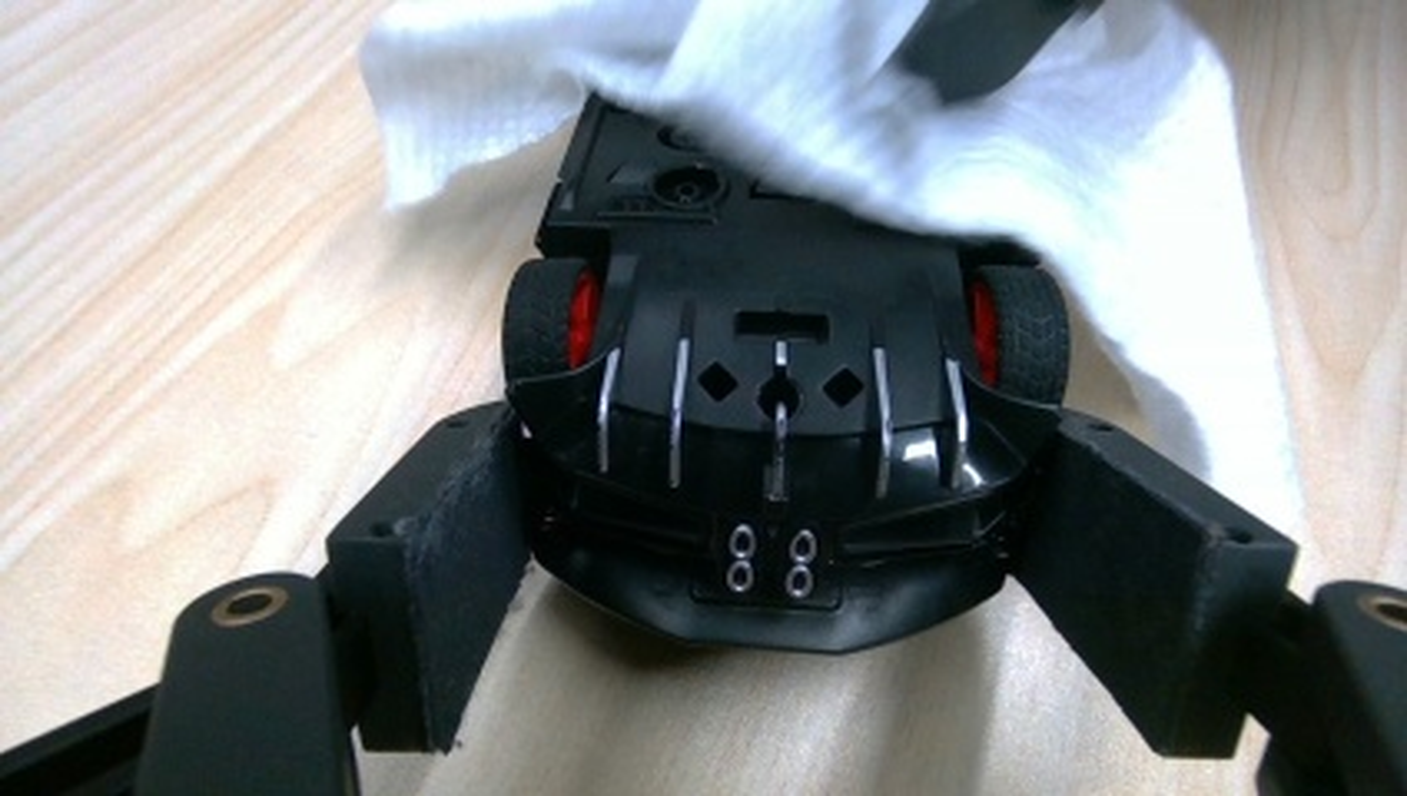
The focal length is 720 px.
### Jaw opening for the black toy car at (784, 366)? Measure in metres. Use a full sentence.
The breadth of the black toy car at (784, 366) is about 0.061 metres.

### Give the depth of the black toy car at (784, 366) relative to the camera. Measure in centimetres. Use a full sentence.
From the viewpoint of this photo, the black toy car at (784, 366) is 7.6 centimetres away.

